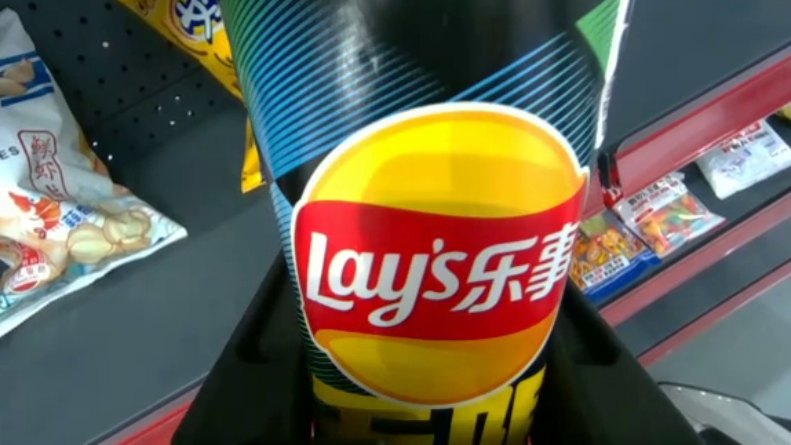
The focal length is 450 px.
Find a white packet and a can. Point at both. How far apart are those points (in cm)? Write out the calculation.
White packet: pixel (754, 153), depth ≈ 71.4 cm
Can: pixel (426, 92), depth ≈ 4.5 cm
Gap across the image ≈ 61.3 cm
Depth gap = 71.4 - 4.5 = 66.9 cm
Total distance = sqrt(gap across the image^2 + depth gap^2) = sqrt(61.3^2 + 66.9^2) = 90.7 cm
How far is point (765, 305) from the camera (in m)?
1.009
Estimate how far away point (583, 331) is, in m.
0.080
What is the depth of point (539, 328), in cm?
6.2
